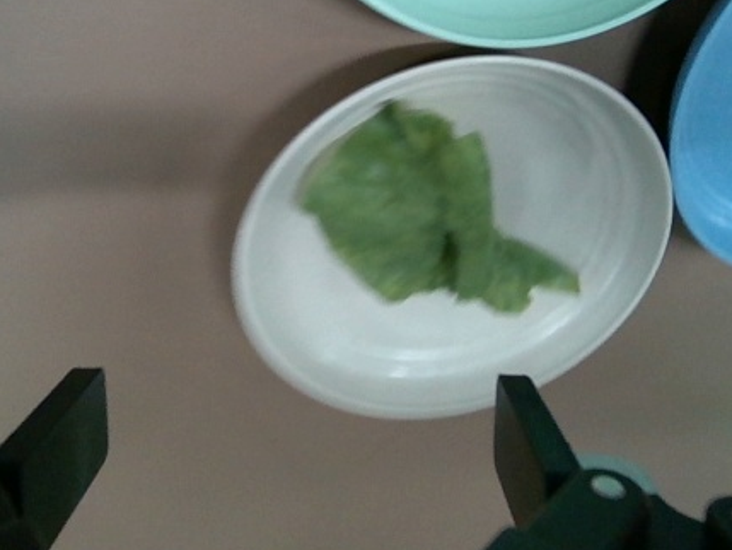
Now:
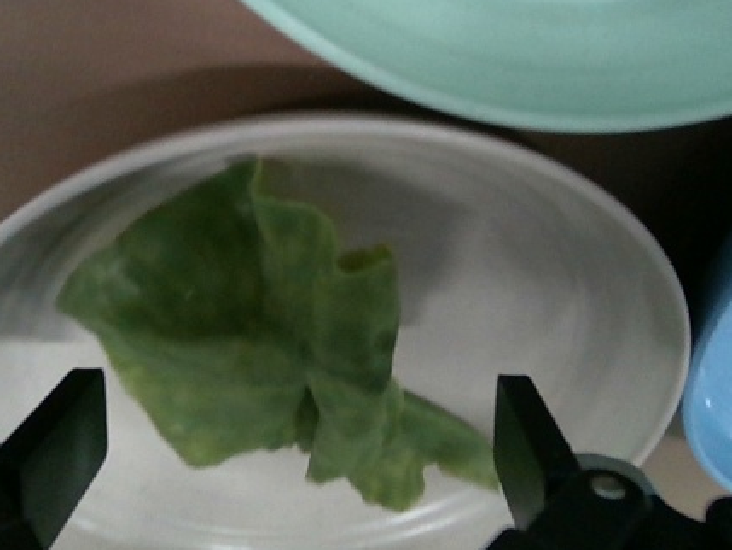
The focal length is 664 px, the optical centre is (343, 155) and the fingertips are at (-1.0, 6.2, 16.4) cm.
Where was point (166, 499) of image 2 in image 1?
[371, 333]
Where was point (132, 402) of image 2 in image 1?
[346, 266]
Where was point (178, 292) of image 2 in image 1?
[366, 184]
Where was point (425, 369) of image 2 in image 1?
[518, 218]
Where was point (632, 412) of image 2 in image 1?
[649, 227]
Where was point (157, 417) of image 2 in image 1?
[362, 271]
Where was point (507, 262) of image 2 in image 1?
[551, 138]
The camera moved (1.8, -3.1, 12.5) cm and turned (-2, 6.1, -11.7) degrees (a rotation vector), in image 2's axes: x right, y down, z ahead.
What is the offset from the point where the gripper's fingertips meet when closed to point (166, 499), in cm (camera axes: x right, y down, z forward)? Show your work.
Match in image 1: (371, 333)
Lens distortion: small
Corrected for the turn = (371, 333) rotated by (2, -6.1, 11.7) degrees = (267, 304)
Parallax in y = 304 - 499 = -195 px
Pixels from centre = 304 - 155 = 149 px
Depth = (focal length * move down - pixels from centre * move ahead) / parallax = (664 * (-3.1) - 149 * 12.5) / (-195) = (-2058.4 - 1862.5) / (-195) = -3920.9 / (-195) = 20.1 cm
Right of the camera = (x - centre x) * depth / focal length = (166 - 343) * 20.1 / 664 = -5.4 cm
Down from the camera = (y - centre y) * depth / focal length = (499 - 155) * 20.1 / 664 = 10.4 cm
Offset = (right, down, depth) - fingertips = (-5.4, 10.4, 20.1) - (-1.0, 6.2, 16.4) = (-4.4, 4.2, 3.7) cm
Between the fingers? no
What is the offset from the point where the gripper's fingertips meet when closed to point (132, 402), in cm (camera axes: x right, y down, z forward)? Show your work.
Match in image 1: (346, 266)
Lens distortion: small
Corrected for the turn = (346, 266) rotated by (2, -6.1, 11.7) degrees = (255, 234)
Parallax in y = 234 - 402 = -168 px
Pixels from centre = 234 - 155 = 79 px
Depth = (focal length * move down - pixels from centre * move ahead) / parallax = (664 * (-3.1) - 79 * 12.5) / (-168) = (-2058.4 - 987.5) / (-168) = -3045.9 / (-168) = 18.1 cm
Right of the camera = (x - centre x) * depth / focal length = (132 - 343) * 18.1 / 664 = -5.8 cm
Down from the camera = (y - centre y) * depth / focal length = (402 - 155) * 18.1 / 664 = 6.7 cm
Offset = (right, down, depth) - fingertips = (-5.8, 6.7, 18.1) - (-1.0, 6.2, 16.4) = (-4.8, 0.5, 1.7) cm
Between the fingers? no
